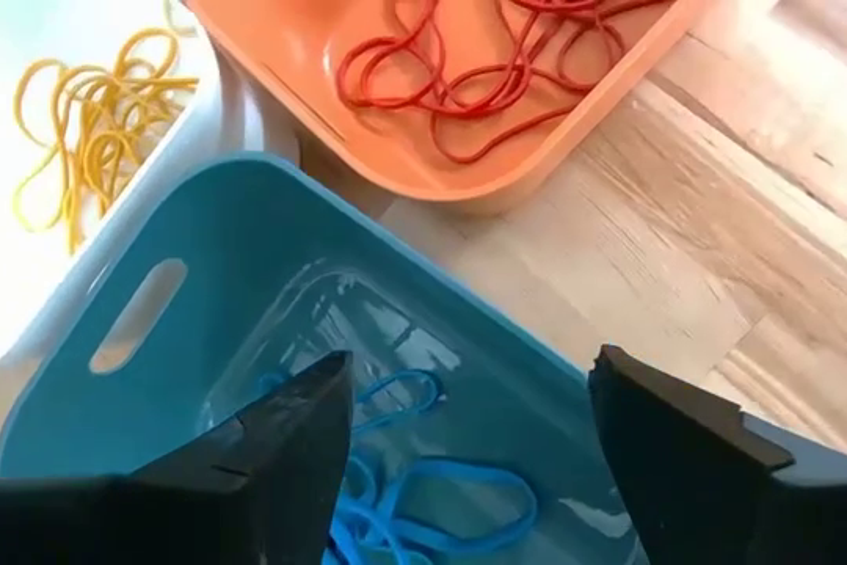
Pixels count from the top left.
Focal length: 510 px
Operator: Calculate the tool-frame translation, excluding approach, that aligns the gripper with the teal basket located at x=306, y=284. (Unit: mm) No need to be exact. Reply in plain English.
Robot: Aligning the claw with the teal basket located at x=306, y=284 in the gripper's frame takes 65 mm left and 23 mm down.
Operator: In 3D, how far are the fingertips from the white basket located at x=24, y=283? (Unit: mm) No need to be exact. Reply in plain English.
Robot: 237 mm.
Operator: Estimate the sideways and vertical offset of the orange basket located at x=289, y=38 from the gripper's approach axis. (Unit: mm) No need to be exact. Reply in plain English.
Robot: Move the gripper 71 mm left and 77 mm up.
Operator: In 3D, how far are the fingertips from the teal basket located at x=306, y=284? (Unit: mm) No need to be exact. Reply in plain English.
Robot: 131 mm.
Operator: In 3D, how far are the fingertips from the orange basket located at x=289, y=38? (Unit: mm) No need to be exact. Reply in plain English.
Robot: 174 mm.
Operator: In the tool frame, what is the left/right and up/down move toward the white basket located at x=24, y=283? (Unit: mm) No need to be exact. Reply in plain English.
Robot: The in-plane displacement from the gripper axis to the white basket located at x=24, y=283 amounts to 200 mm left and 27 mm down.
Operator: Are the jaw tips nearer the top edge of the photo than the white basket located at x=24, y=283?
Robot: No.
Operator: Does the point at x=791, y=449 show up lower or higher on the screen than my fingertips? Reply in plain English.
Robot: In the camera image, the point at x=791, y=449 appears lower than the fingertips.
